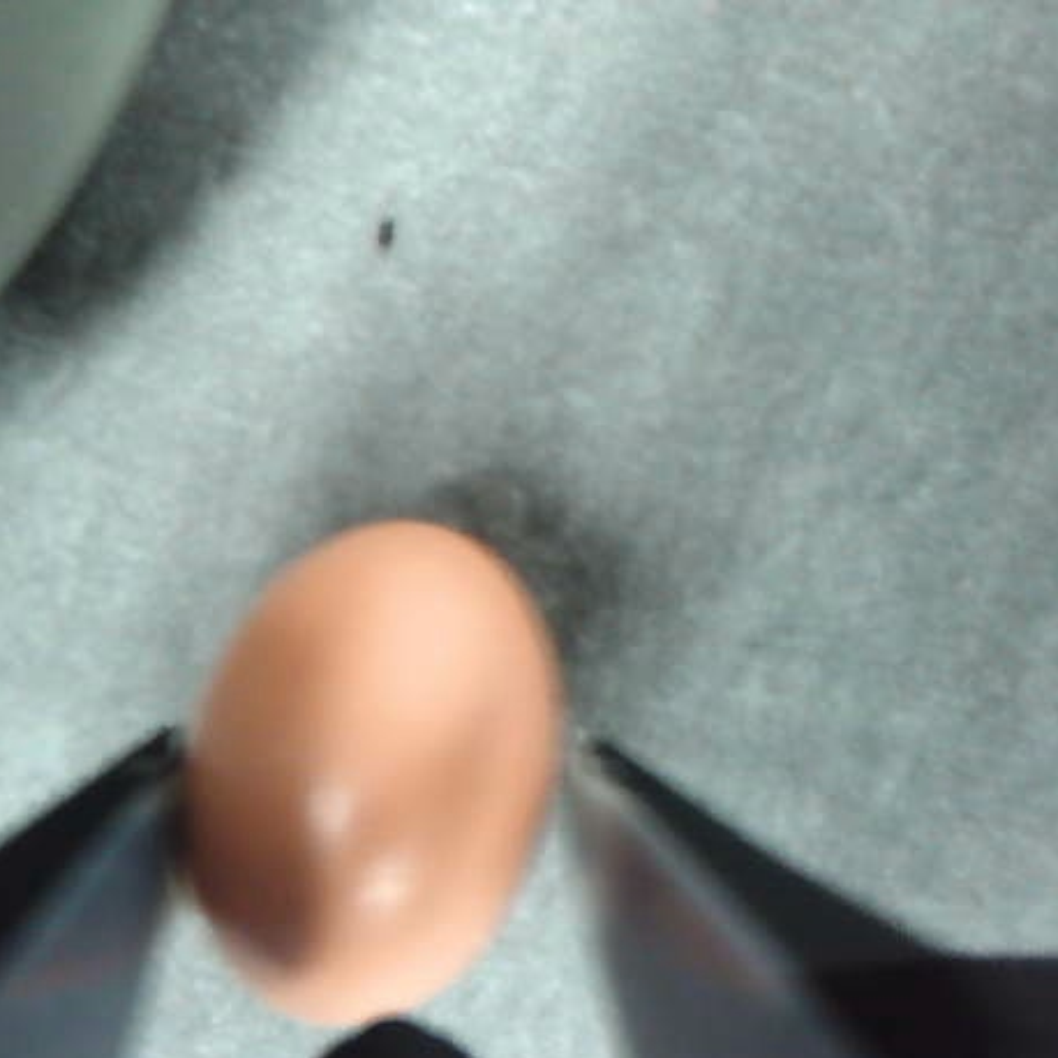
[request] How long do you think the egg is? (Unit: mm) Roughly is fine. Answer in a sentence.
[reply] The longest side of the egg is approximately 56 mm.
